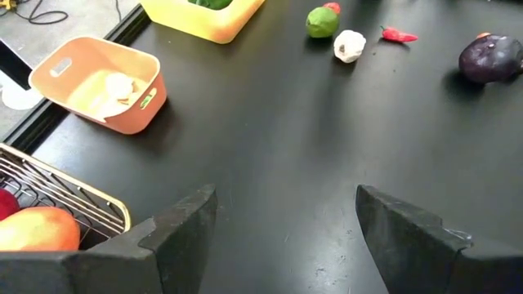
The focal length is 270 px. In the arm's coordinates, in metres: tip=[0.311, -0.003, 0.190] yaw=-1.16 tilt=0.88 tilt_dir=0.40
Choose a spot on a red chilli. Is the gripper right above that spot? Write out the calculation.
Red chilli: at (393, 35)
Where the gripper would land: (273, 261)
Gap right in the picture ≈ 0.200 m
Gap up in the picture ≈ 0.331 m
Picture right, in the arm's axes = (cos(yaw), sin(yaw)) = (cos(-1.16), sin(-1.16)) = (0.399, -0.917)
Picture up, in the arm's axes = (-sin(yaw), cos(yaw)) = (0.917, 0.399)
Move = gap right · picture right + gap up · picture up = 0.200 · (0.399, -0.917) + 0.331 · (0.917, 0.399) = (0.383, -0.051) m
Target = tip + move = (0.311, -0.003) + (0.383, -0.051) = (0.694, -0.054) m
Distance to move = √(0.383² + (-0.051)²) = 0.386 m
Lined up (within 0.02 m)? 0.386 ≥ 0.02, so no
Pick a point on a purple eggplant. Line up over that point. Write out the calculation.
Purple eggplant: at (491, 57)
Where the gripper would land: (273, 261)
Gap right in the picture ≈ 0.295 m
Gap up in the picture ≈ 0.241 m
Picture right, in the arm's axes = (cos(yaw), sin(yaw)) = (cos(-1.16), sin(-1.16)) = (0.399, -0.917)
Picture up, in the arm's axes = (-sin(yaw), cos(yaw)) = (0.917, 0.399)
Move = gap right · picture right + gap up · picture up = 0.295 · (0.399, -0.917) + 0.241 · (0.917, 0.399) = (0.339, -0.174) m
Target = tip + move = (0.311, -0.003) + (0.339, -0.174) = (0.650, -0.177) m
Distance to move = √(0.339² + (-0.174)²) = 0.381 m
Already lined up (within 0.02 m)? 0.381 ≥ 0.02, so no
